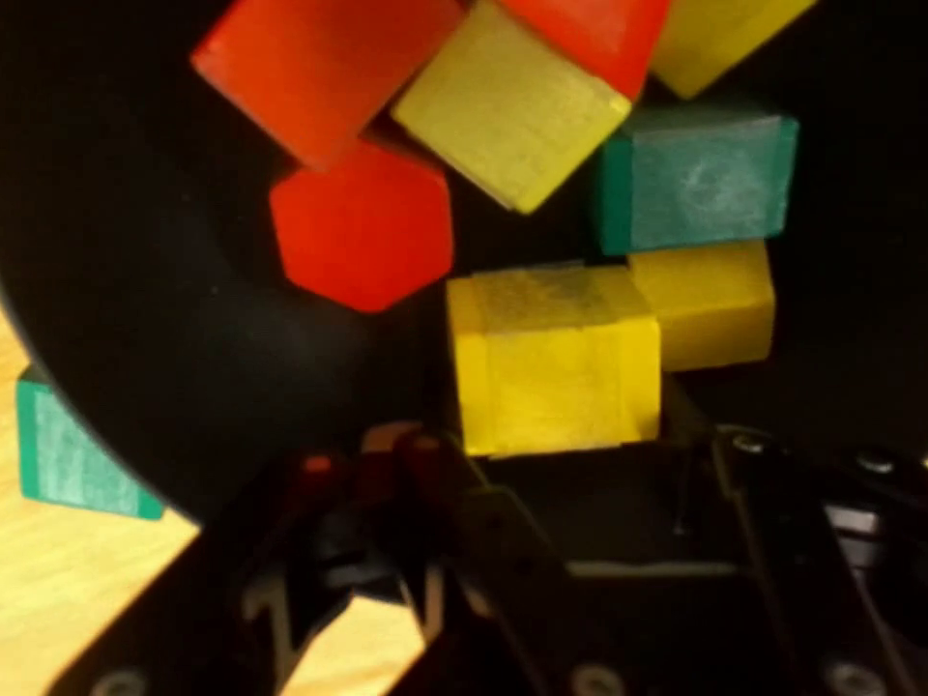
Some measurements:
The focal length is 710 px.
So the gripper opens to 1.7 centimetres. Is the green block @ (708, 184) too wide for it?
yes
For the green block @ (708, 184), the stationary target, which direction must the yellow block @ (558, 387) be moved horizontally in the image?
right
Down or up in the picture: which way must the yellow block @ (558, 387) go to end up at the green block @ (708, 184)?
up
